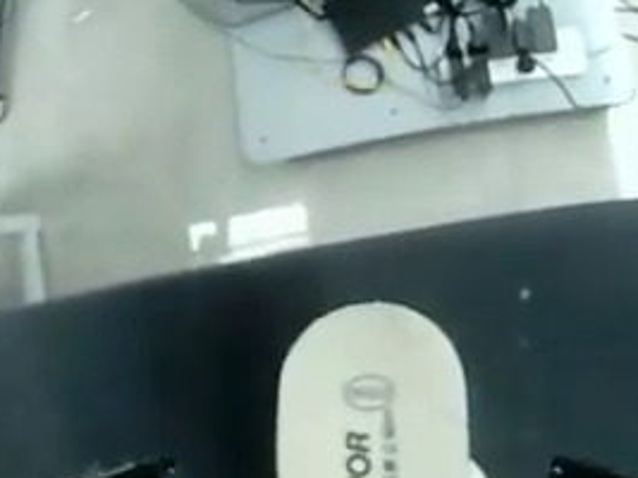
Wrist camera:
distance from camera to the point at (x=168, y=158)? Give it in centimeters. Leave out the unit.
121.2

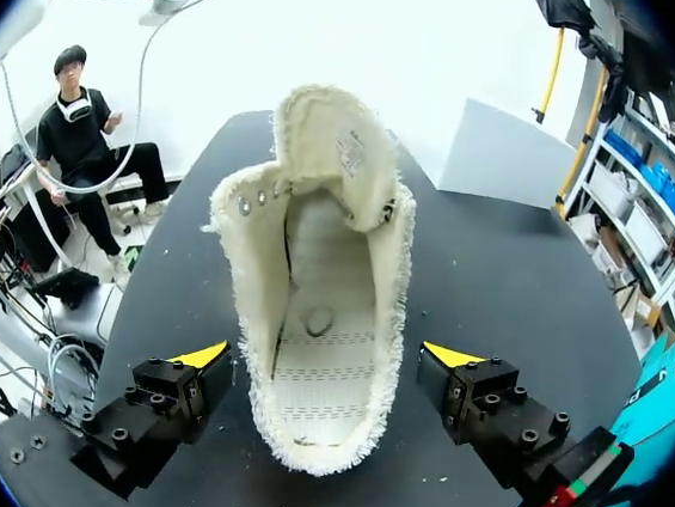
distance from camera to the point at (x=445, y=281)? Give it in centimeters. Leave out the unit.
21.7

